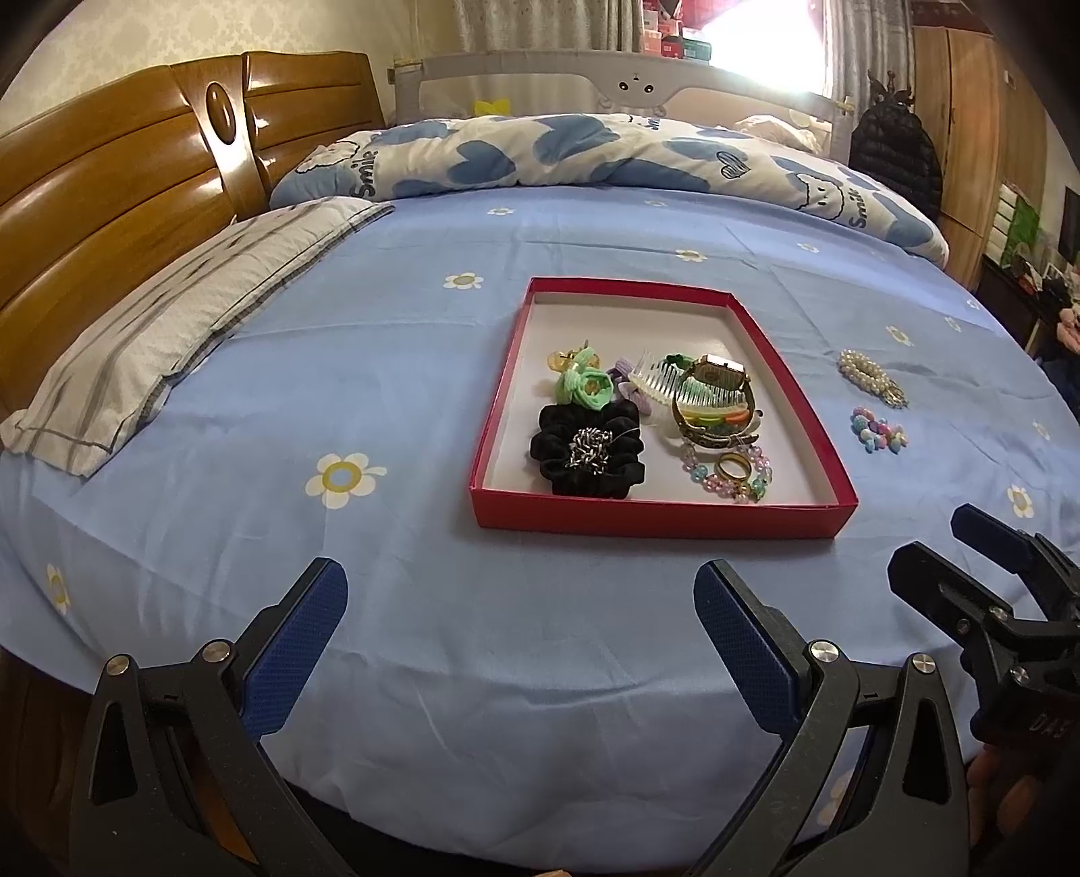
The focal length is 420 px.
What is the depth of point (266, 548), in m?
0.197
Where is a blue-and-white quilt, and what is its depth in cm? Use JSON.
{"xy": [433, 156], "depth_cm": 75.3}
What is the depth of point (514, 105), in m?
1.244
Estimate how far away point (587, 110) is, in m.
1.209
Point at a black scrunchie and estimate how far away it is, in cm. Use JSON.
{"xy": [560, 421], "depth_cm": 24.4}
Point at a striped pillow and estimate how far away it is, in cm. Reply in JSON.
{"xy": [177, 303], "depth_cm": 36.0}
